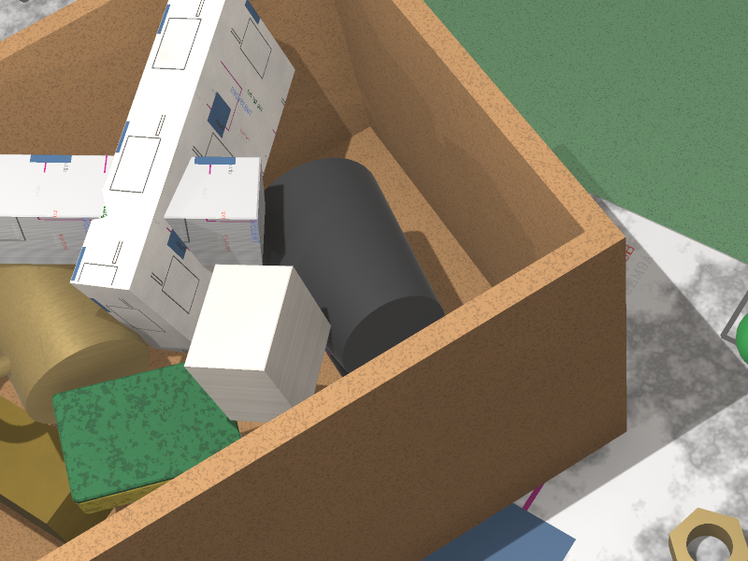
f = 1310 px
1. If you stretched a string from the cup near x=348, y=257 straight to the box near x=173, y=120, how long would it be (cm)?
The cup near x=348, y=257 and the box near x=173, y=120 are 11.4 cm apart.
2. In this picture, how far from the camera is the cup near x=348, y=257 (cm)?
Relative to the camera, the cup near x=348, y=257 sits at a depth of 68.2 cm.
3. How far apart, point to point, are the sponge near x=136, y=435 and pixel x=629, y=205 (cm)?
The distance separating the sponge near x=136, y=435 and pixel x=629, y=205 is roughly 137.5 cm.
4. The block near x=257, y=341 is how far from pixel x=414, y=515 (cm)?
The distance from pixel x=414, y=515 to the block near x=257, y=341 is 15.3 cm.
